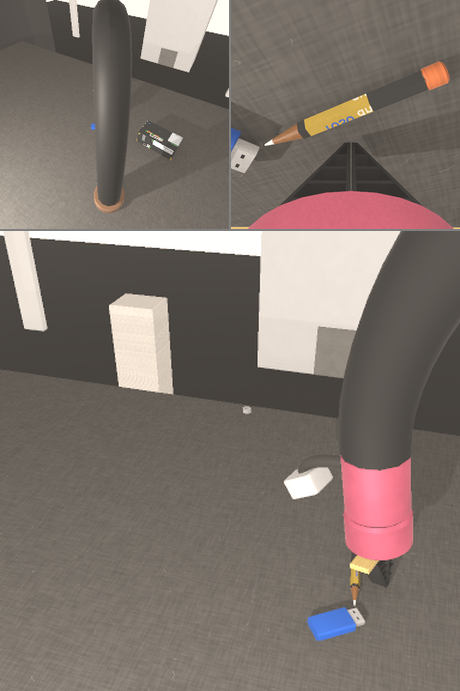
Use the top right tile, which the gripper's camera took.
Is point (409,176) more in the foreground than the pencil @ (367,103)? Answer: No
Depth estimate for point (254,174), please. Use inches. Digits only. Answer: 5.5
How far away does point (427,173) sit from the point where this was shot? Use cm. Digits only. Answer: 13.9
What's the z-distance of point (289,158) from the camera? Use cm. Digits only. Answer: 13.1
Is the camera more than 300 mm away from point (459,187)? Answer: No
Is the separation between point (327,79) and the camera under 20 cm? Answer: Yes
